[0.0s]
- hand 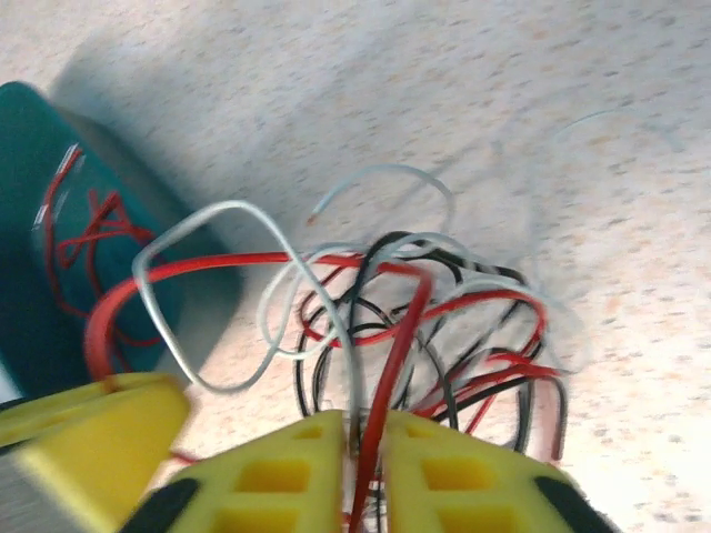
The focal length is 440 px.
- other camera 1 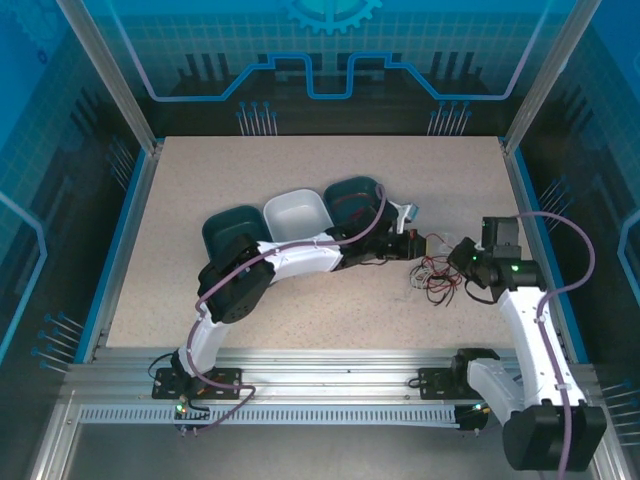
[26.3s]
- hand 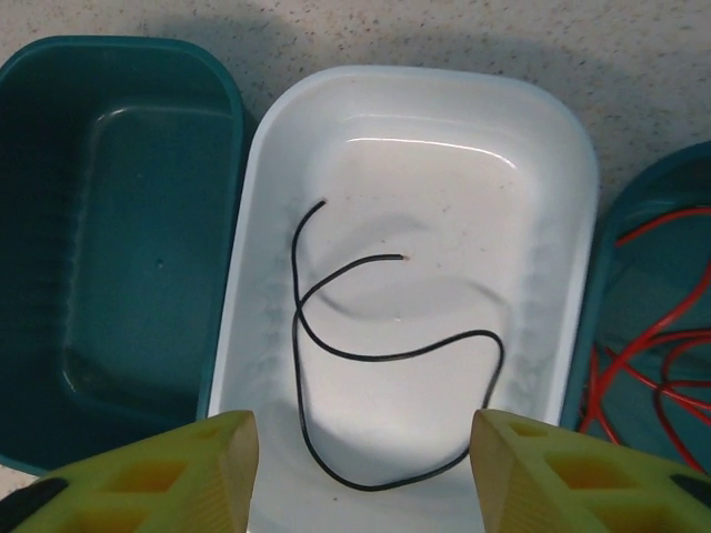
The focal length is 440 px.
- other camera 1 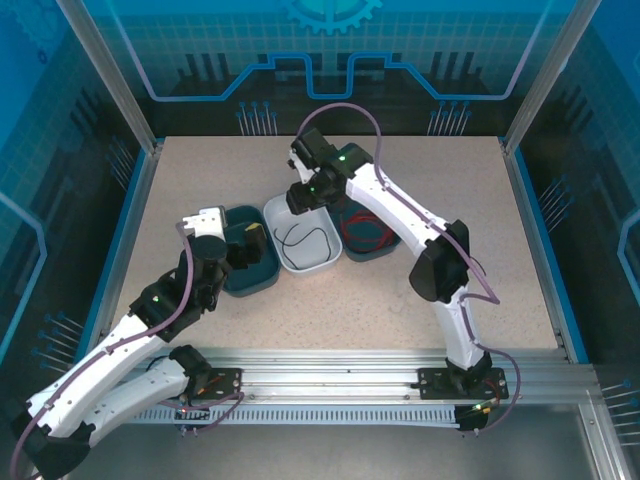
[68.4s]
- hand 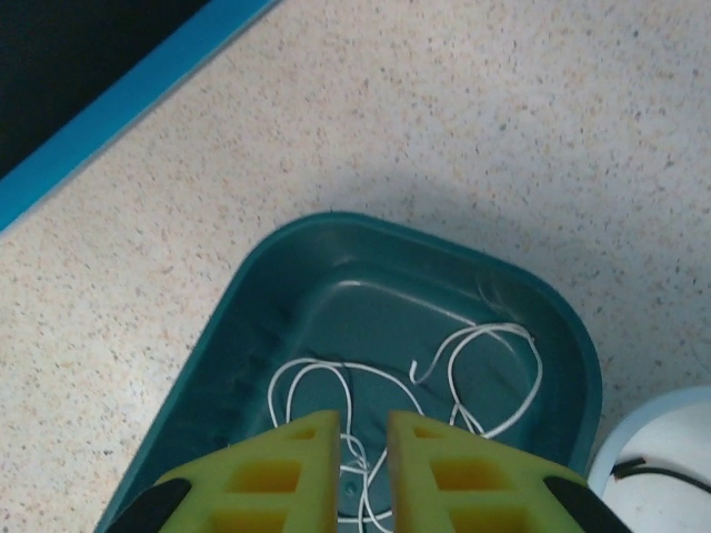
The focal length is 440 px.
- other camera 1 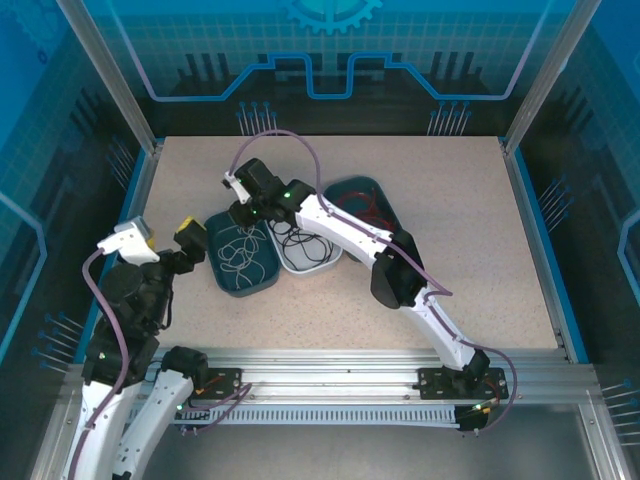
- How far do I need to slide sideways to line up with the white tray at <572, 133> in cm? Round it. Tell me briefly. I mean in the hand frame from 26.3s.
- Best guess: 9 centimeters to the right.
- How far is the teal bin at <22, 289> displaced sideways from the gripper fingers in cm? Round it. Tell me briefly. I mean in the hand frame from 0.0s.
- Close to 27 centimeters to the left.
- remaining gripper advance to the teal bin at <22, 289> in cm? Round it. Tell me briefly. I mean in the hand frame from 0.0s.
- Around 24 centimeters to go.
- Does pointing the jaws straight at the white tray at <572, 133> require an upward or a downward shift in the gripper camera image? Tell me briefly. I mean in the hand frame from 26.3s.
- Needs to go up.
